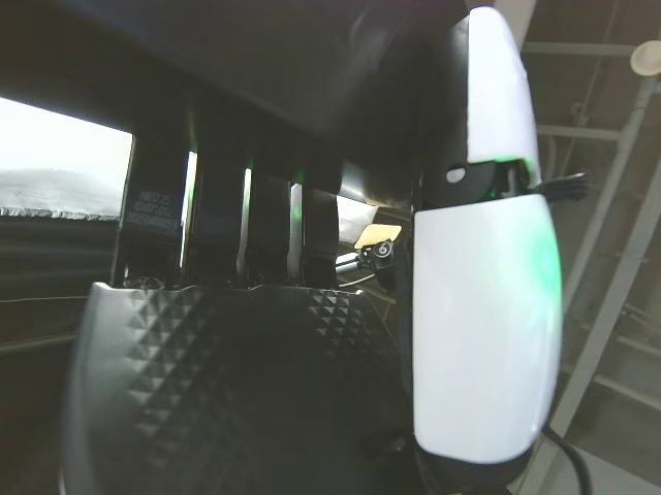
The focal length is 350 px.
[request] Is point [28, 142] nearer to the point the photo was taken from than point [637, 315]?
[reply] Yes
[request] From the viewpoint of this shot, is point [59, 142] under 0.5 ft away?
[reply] No
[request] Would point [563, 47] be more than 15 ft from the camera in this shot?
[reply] No
